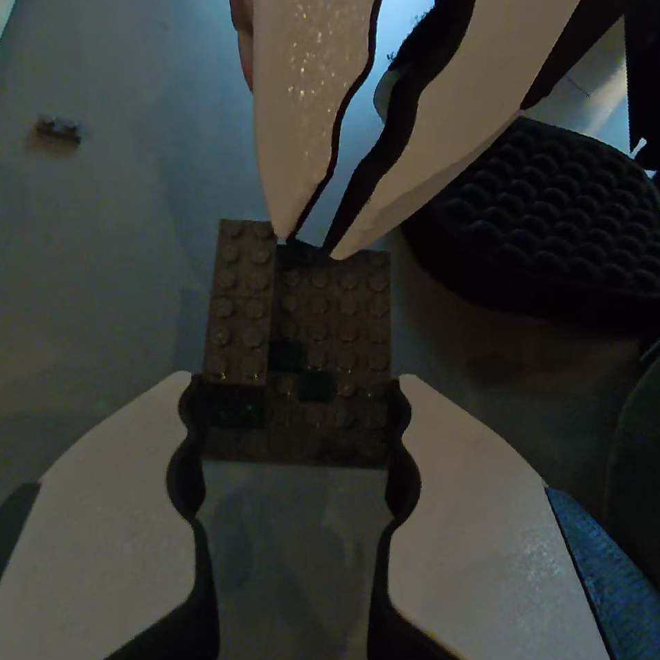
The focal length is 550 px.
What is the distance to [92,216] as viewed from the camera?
216 mm

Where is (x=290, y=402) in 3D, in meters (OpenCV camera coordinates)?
(-0.011, 0.020, 0.141)

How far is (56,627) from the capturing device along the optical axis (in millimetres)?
61

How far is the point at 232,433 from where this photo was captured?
136mm

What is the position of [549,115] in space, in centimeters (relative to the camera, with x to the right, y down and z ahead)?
(13.9, -13.2, 39.7)

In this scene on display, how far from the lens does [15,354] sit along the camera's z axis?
17.6 centimetres

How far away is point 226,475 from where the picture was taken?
0.182 metres

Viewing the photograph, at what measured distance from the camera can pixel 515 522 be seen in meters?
0.083

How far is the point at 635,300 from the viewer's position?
0.978 feet

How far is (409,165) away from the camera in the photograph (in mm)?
141

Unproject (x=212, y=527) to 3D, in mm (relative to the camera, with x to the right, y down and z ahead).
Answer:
(-39, 66, 171)

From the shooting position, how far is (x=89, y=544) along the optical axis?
7.3 centimetres
